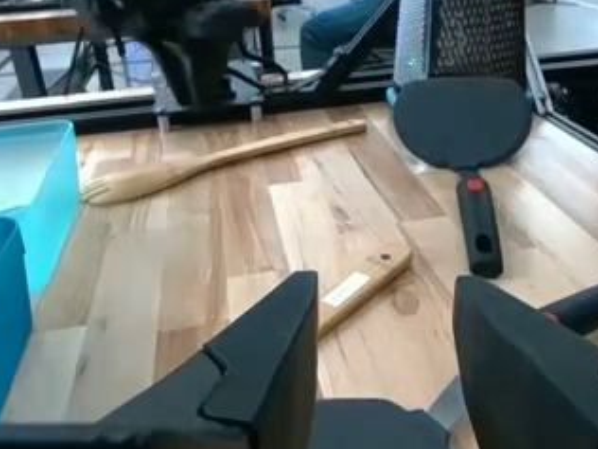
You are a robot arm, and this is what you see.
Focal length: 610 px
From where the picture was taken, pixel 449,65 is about 640mm away.
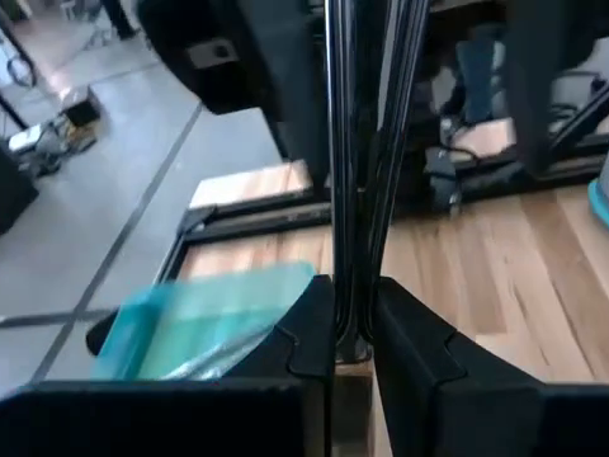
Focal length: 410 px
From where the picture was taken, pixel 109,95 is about 4840mm away.
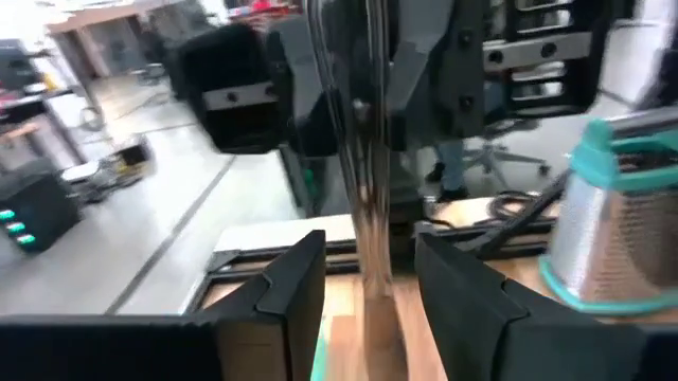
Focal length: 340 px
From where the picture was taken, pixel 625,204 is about 376mm away.
